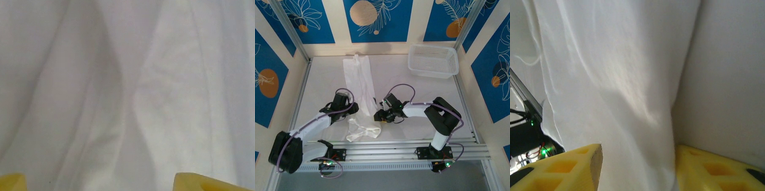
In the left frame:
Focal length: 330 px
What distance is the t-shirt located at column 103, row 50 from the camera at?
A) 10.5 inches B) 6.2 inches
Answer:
B
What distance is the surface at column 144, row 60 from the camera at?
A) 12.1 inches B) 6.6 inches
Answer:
B
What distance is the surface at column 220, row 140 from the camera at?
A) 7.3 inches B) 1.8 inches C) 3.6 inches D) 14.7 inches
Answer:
A
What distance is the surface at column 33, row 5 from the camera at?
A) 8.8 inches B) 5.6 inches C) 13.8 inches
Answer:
B
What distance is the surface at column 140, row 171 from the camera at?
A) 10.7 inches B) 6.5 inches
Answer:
B
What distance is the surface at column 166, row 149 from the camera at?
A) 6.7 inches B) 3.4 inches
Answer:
A
